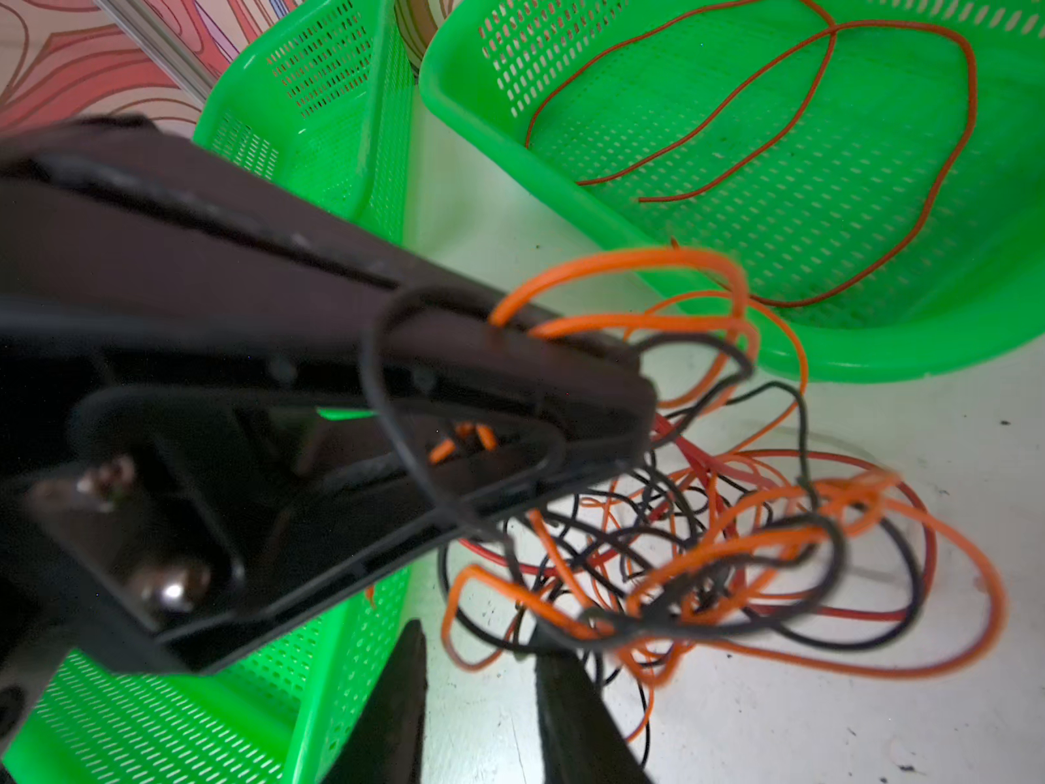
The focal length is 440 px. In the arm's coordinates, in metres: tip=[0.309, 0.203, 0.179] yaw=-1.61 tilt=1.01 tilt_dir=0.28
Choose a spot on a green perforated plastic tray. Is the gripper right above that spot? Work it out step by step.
Green perforated plastic tray: pixel (257, 722)
Spot straight below the gripper: (610, 632)
Offset right in the picture ≈ -0.234 m
Offset up in the picture ≈ -0.049 m
Picture right, in the arm's axes = (cos(yaw), sin(yaw)) = (cos(-1.61), sin(-1.61)) = (-0.039, -0.999)
Picture up, in the arm's axes = (-sin(yaw), cos(yaw)) = (0.999, -0.039)
Move = offset right × picture right + offset up × picture up = -0.234 × (-0.039, -0.999) + (-0.049) × (0.999, -0.039) = (-0.040, 0.236) m
Target = tip + move = (0.309, 0.203) + (-0.040, 0.236) = (0.269, 0.439) m
Distance to move = √((-0.040)² + 0.236²) = 0.239 m
Lined up (within 0.02 m)? 0.239 ≥ 0.02, so no
